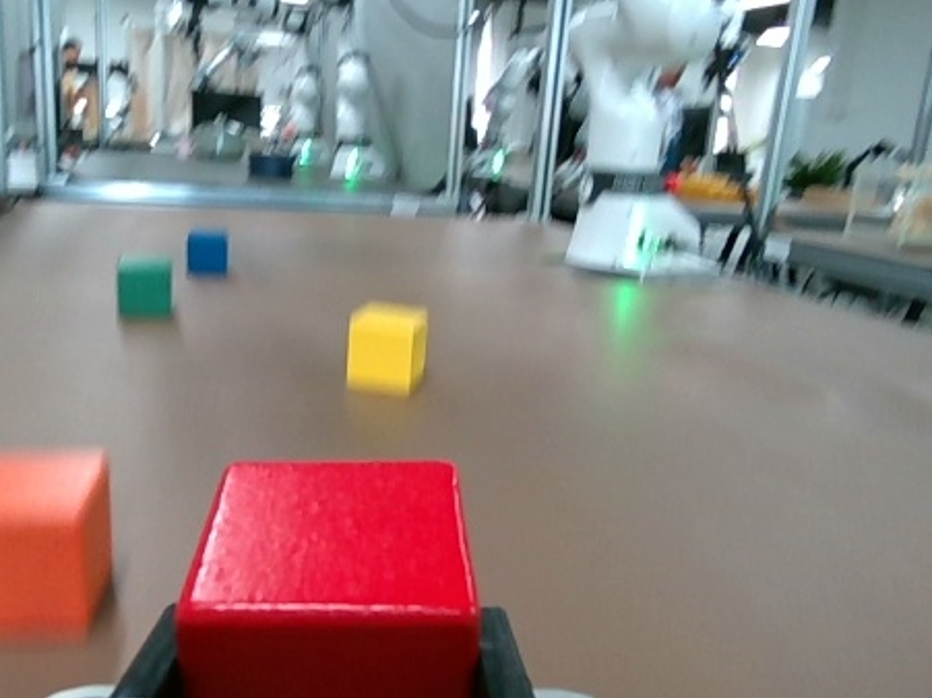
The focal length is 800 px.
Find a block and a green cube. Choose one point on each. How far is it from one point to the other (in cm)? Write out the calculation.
Block: at (329, 604), depth ~ 12.6 cm
Green cube: at (141, 275), depth ~ 75.7 cm
Offset in the image plane ~ 24.6 cm
Depth offset = 75.7 - 12.6 = 63.1 cm
Straight-line distance = sqrt(offset in the image plane**2 + depth offset**2) = sqrt(24.6**2 + 63.1**2) = 67.7 cm
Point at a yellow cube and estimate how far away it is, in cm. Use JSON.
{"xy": [389, 335], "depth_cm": 58.3}
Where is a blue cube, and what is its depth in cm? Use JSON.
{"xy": [205, 248], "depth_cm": 99.4}
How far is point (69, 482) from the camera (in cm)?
29.1
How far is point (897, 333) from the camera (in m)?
0.90
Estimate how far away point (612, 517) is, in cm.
40.6
